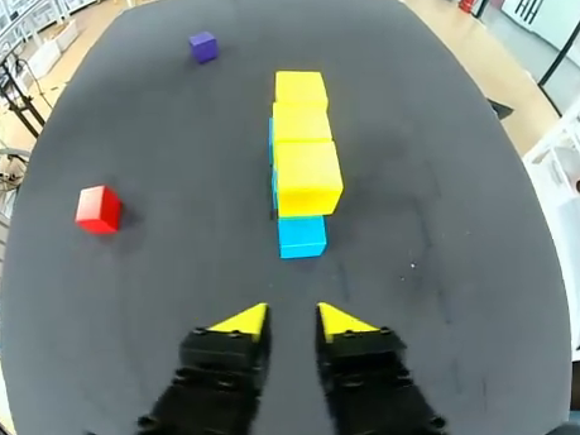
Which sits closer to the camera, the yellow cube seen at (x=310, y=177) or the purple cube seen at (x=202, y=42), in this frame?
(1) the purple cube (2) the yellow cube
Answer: 2
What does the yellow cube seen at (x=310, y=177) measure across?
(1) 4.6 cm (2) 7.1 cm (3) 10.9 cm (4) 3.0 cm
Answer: 4
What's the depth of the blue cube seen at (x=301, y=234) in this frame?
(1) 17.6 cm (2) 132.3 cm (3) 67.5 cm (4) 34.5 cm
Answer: 1
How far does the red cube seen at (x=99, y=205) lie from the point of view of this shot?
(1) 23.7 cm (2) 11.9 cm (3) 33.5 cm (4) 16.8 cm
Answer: 4
